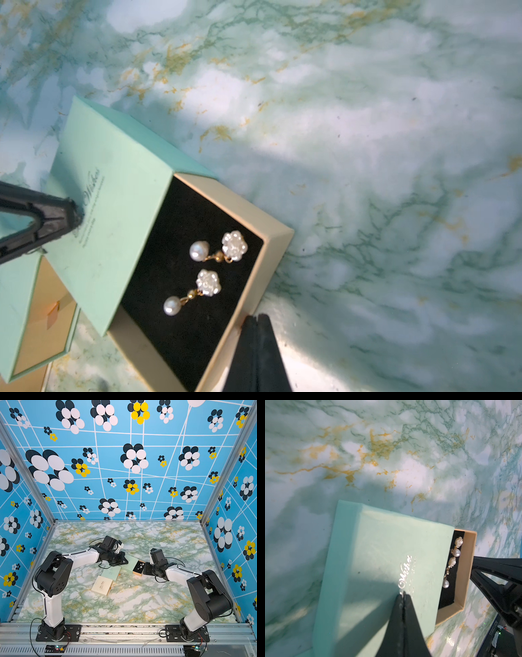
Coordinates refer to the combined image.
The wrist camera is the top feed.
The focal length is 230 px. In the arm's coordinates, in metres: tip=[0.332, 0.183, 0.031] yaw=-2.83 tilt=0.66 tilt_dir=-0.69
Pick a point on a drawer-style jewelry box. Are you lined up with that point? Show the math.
Drawer-style jewelry box: at (108, 198)
Spot straight below the gripper: (265, 310)
Gap right in the image ≈ -0.075 m
Gap up in the image ≈ 0.052 m
Image right, in the arm's axes = (cos(yaw), sin(yaw)) = (cos(-2.83), sin(-2.83)) = (-0.952, -0.307)
Image up, in the arm's axes = (-sin(yaw), cos(yaw)) = (0.307, -0.952)
Move = gap right · image right + gap up · image up = -0.075 · (-0.952, -0.307) + 0.052 · (0.307, -0.952) = (0.087, -0.026) m
Target = tip + move = (0.332, 0.183) + (0.087, -0.026) = (0.419, 0.157) m
Length of the move = √(0.087² + (-0.026)²) = 0.091 m
Lined up (within 0.02 m)? 0.091 ≥ 0.02, so no
